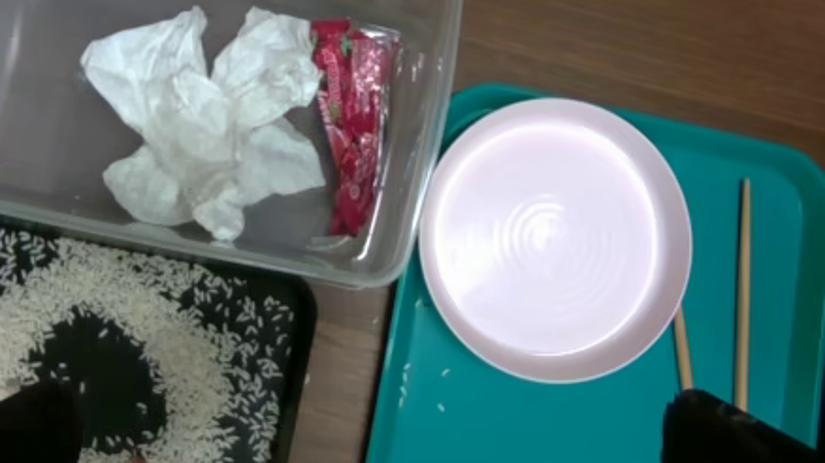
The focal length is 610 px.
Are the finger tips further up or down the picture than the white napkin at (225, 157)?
down

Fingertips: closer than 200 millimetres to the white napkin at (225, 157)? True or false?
false

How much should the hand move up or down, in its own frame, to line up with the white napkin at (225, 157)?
down 65 millimetres

